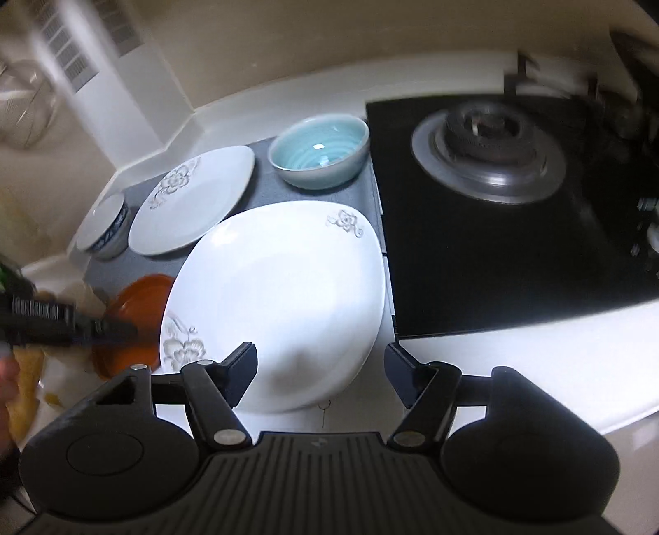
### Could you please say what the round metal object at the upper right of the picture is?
A gas stove burner

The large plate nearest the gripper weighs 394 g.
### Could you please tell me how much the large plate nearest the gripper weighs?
394 g

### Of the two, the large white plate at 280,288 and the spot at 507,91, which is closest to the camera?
large white plate at 280,288

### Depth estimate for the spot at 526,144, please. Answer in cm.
24.9

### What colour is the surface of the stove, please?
Black

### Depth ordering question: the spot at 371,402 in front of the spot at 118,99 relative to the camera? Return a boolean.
True

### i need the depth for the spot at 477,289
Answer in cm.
22.2

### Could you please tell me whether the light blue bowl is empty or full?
Empty

